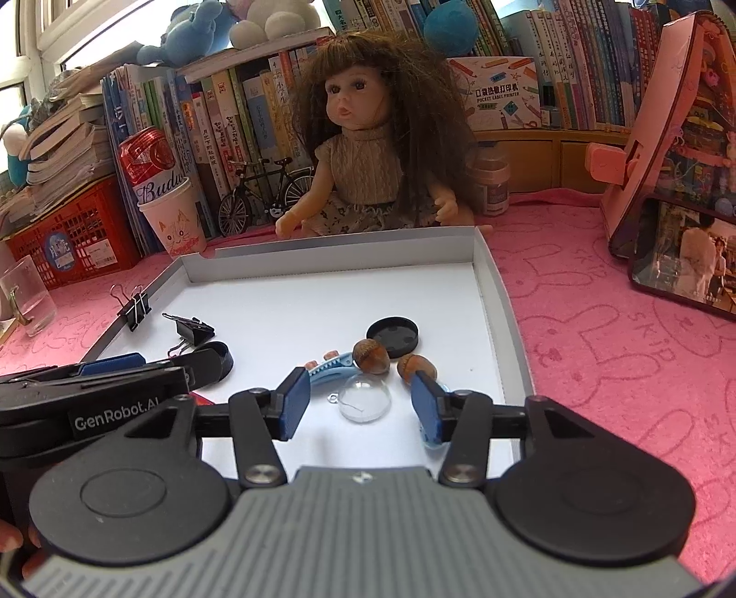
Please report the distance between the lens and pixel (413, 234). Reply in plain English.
Looking through the camera, pixel (413, 234) is about 28.7 cm away.
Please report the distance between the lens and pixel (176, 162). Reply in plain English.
Looking through the camera, pixel (176, 162) is about 37.5 cm away.
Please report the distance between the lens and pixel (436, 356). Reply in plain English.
Looking through the camera, pixel (436, 356) is about 20.7 cm away.
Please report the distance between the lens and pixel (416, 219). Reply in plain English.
Looking through the camera, pixel (416, 219) is about 34.0 cm away.
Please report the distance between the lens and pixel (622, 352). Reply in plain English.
Looking through the camera, pixel (622, 352) is about 17.7 cm away.
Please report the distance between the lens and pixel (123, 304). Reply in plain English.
Looking through the camera, pixel (123, 304) is about 34.9 cm away.
